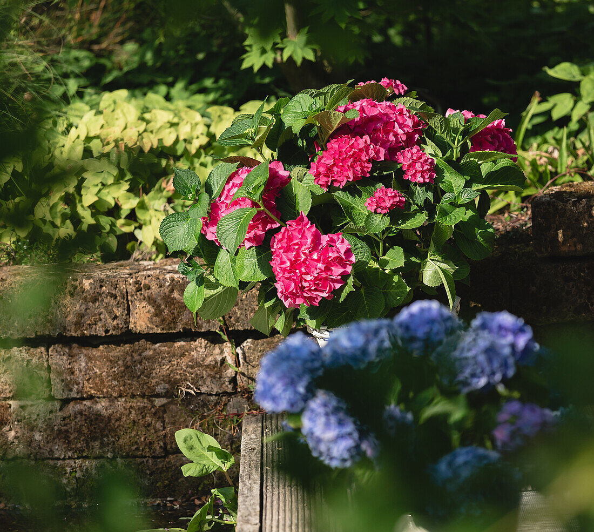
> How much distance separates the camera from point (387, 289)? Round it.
Approximately 1.7m
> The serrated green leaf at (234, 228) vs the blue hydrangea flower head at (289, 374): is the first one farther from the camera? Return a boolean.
True
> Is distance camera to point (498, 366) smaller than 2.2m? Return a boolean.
True
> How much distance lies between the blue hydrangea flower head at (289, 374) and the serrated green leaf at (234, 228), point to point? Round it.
Approximately 0.5m
